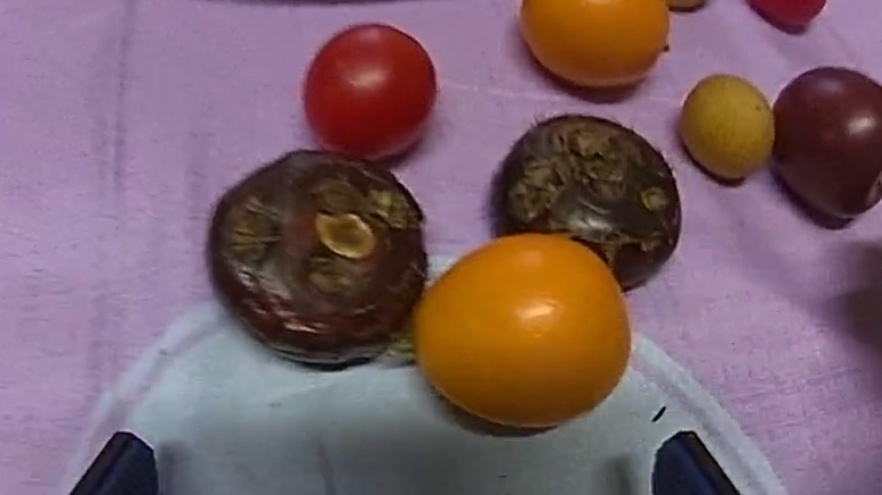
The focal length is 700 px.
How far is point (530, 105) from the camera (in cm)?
17.7
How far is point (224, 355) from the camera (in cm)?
13.5
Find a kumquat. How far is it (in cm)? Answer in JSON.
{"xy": [524, 332], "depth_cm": 11.4}
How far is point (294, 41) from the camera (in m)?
0.181
